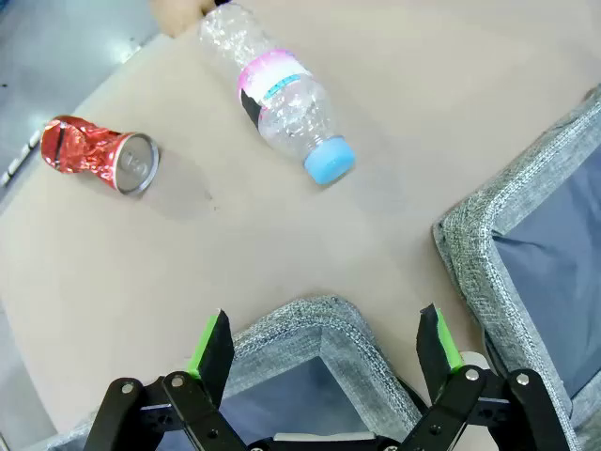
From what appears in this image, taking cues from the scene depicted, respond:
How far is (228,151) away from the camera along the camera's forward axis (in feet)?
0.858

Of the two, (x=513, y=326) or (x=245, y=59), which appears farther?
(x=245, y=59)

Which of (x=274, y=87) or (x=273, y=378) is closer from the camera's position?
(x=274, y=87)

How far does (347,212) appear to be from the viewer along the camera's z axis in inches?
9.53

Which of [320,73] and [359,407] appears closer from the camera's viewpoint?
[359,407]

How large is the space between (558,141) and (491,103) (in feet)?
0.342

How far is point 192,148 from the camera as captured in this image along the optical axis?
267mm

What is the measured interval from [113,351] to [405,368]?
24.8 cm

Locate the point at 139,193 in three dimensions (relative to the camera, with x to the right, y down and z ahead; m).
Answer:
(-0.143, -0.033, 0.271)

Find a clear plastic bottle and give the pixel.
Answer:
(283,94)

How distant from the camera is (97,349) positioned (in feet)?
0.867

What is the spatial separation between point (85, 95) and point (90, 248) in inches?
6.79

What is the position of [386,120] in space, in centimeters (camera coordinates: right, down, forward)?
(6.3, -8.3, 24.4)

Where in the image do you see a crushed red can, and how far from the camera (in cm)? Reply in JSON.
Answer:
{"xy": [95, 155], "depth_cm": 23.0}

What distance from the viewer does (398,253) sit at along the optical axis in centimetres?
23.3

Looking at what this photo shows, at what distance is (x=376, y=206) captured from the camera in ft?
0.785

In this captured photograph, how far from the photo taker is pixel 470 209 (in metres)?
0.176

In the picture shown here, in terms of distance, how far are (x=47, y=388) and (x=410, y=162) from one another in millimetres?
431

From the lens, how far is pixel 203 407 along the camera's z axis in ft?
0.265
